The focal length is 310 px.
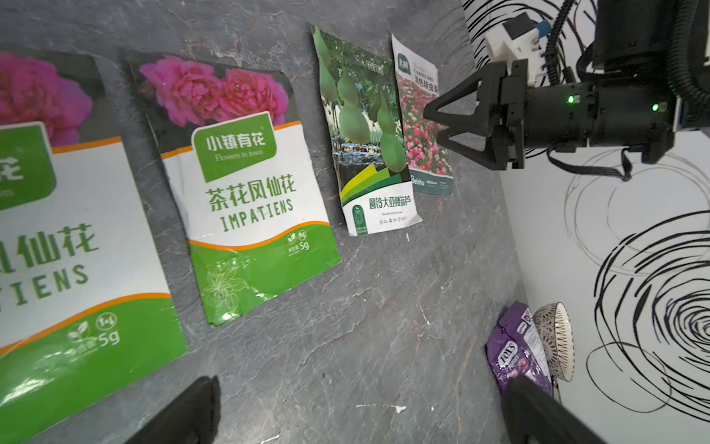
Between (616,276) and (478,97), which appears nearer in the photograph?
(478,97)

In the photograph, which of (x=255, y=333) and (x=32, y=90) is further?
(x=255, y=333)

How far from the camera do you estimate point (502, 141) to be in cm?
30.5

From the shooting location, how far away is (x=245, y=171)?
0.660 feet

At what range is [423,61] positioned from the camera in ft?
1.342

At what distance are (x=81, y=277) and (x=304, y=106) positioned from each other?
0.177 metres

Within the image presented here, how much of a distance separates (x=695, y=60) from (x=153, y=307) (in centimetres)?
39.5

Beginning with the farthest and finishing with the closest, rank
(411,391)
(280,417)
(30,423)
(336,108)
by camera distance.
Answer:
(411,391), (336,108), (280,417), (30,423)

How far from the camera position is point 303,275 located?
226 millimetres

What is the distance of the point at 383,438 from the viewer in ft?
0.880

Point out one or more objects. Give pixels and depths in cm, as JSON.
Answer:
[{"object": "green-white packet", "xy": [15, 225], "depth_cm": 12.7}]

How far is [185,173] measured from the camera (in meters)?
0.173

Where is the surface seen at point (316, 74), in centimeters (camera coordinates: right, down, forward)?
(-3.3, -12.0, 26.5)

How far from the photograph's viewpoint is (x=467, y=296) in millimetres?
412

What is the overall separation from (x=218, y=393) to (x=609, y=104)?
33.7 centimetres

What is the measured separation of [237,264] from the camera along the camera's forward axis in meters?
0.190

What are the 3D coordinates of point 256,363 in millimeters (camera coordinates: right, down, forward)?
(-61, 82, 196)

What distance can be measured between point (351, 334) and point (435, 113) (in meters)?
0.223
